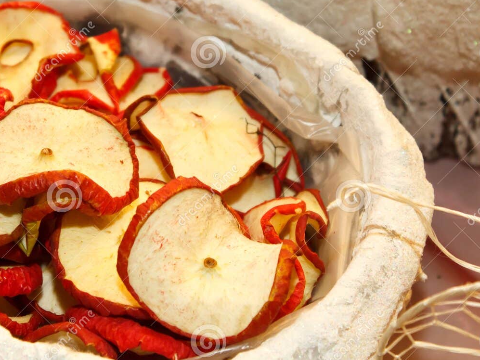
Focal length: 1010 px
Q: How far away does the point at (50, 151) sit from the point where this was shot? No need to be exact.
A: Roughly 37 cm.
Q: distance from the point at (182, 152) to the dried apple slice at (202, 264)? No need to be exact.
A: Looks like 7 cm.
Q: Which has the larger depth value, the point at (268, 287) or the point at (318, 155)?
A: It's the point at (318, 155).
Q: What distance separates the dried apple slice at (202, 264) from the camera? No need to be exact.
A: The depth is 36 cm.
Q: Please tell me the depth of the point at (182, 152) as seen from the camera. No need to be exact.
A: The depth is 41 cm.
